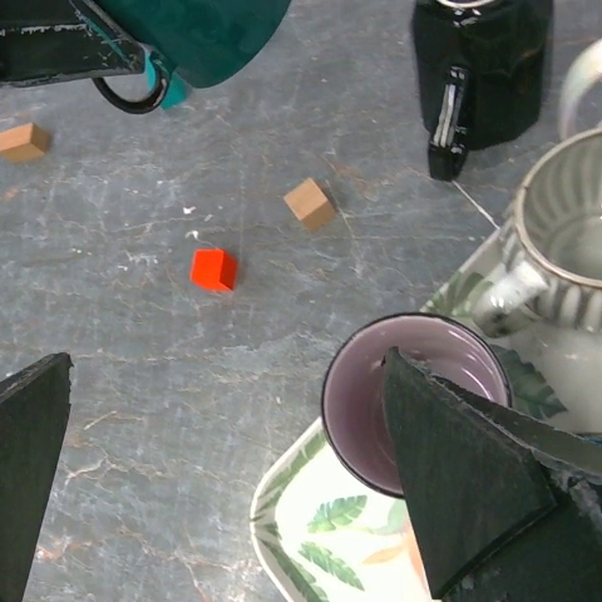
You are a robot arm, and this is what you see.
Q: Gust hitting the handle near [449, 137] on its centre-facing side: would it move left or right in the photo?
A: right
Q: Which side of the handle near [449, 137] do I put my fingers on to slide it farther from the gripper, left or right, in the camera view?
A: left
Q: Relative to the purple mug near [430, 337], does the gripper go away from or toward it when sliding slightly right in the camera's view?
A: toward
